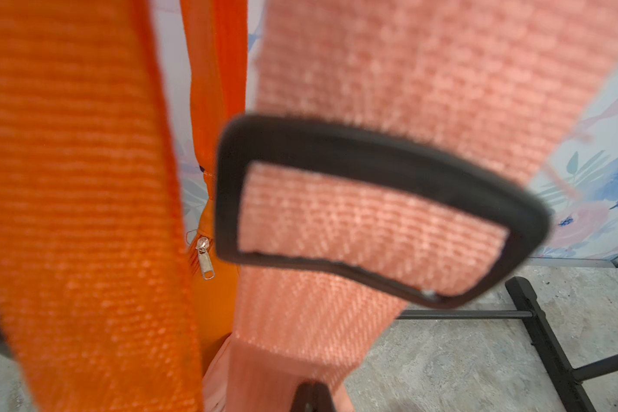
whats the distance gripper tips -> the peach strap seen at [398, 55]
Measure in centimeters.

9

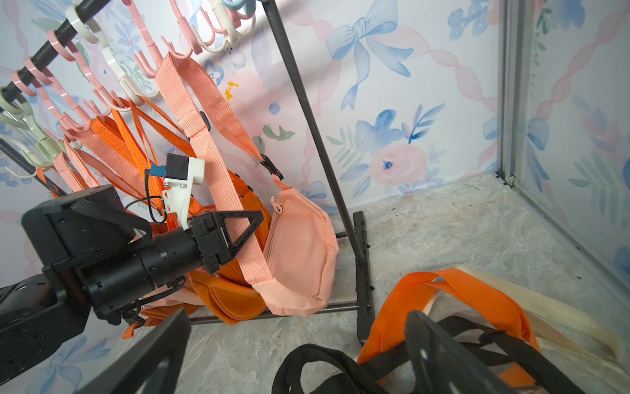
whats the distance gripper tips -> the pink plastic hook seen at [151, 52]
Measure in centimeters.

38

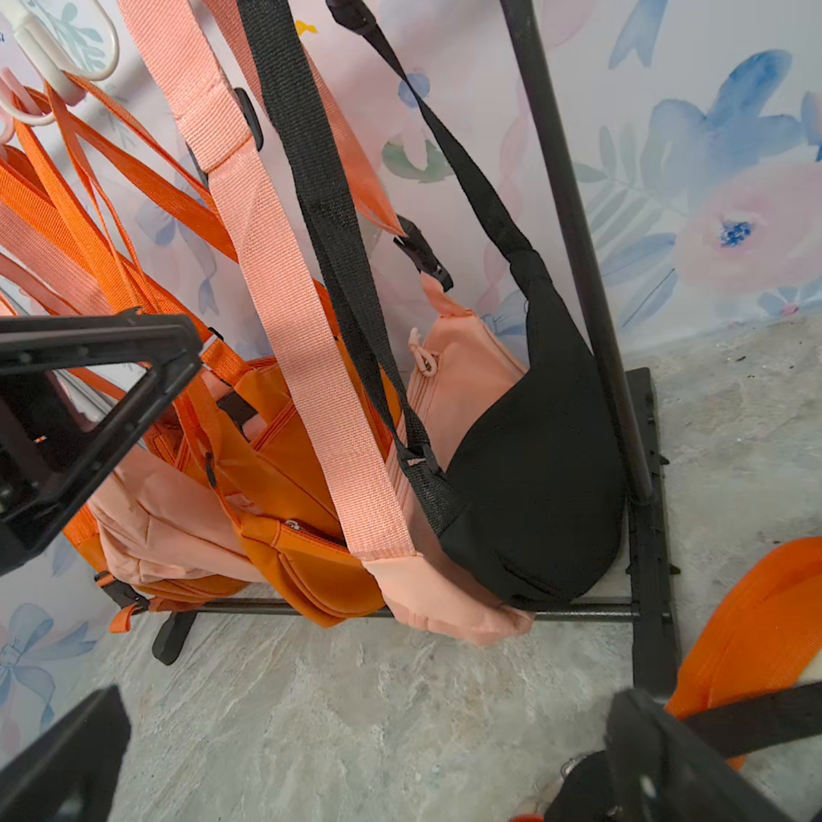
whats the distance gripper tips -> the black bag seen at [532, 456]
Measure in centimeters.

33

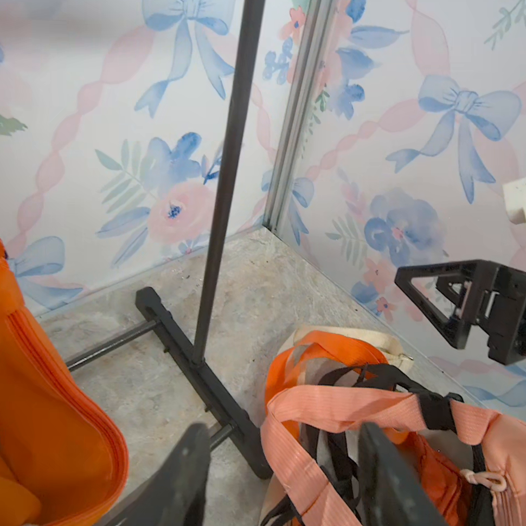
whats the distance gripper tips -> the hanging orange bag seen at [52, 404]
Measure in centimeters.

29

